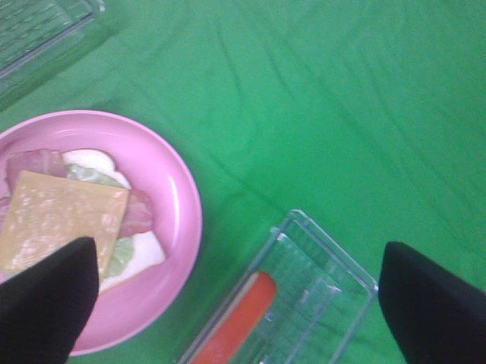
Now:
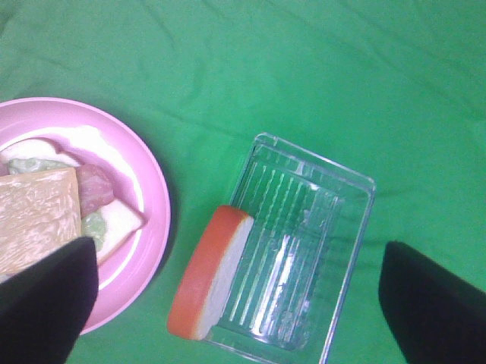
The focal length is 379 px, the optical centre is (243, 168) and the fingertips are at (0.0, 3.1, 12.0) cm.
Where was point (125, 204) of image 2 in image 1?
[156, 237]
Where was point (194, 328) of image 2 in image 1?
out of view
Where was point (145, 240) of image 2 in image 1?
[162, 276]
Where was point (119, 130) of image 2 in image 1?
[178, 168]
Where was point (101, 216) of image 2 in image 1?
[132, 242]
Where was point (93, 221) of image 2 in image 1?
[124, 245]
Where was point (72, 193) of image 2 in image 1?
[117, 213]
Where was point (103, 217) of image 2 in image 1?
[134, 244]
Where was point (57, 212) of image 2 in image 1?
[96, 227]
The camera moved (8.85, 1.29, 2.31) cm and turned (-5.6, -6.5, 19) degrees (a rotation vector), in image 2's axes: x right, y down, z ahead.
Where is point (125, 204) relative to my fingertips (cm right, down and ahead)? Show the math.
Match in image 1: (156, 237)
Lens distortion: small
Corrected for the turn = (156, 237) rotated by (5.6, 6.5, -19) degrees = (221, 216)
Disparity in x = 221 - 125 = 96 px
Pixels from centre = 221 - 243 = -22 px
Depth = (focal length * move right - pixels from centre * move ahead) / disparity = (379 * 8.85 - (-22) * 2.31) / 96 = (3354.15 - (-50.82)) / 96 = 3404.97 / 96 = 35.5 cm
Right of the camera = (x - centre x) * depth / focal length = (125 - 243) * 35.5 / 379 = -11.1 cm
Down from the camera = (y - centre y) * depth / focal length = (204 - 168) * 35.5 / 379 = 3.4 cm
From the fingertips = (right, down, depth) - fingertips = (-11.1, 3.4, 35.5) - (0.0, 3.1, 12.0) = (-11.1, 0.3, 23.5) cm
Would closing now pinch that exact spot? no
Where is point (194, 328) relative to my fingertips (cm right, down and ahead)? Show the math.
Match in image 1: out of view, so can't triangulate
Estimated depth ≈ 25.3 cm
Right of the camera = (x - centre x) * depth / focal length = (194 - 243) * 25.3 / 379 = -3.3 cm
Down from the camera = (y - centre y) * depth / focal length = (328 - 168) * 25.3 / 379 = 10.7 cm
From the fingertips = (right, down, depth) - fingertips = (-3.3, 10.7, 25.3) - (0.0, 3.1, 12.0) = (-3.3, 7.6, 13.3) cm
Would closing now pinch that exact spot? no
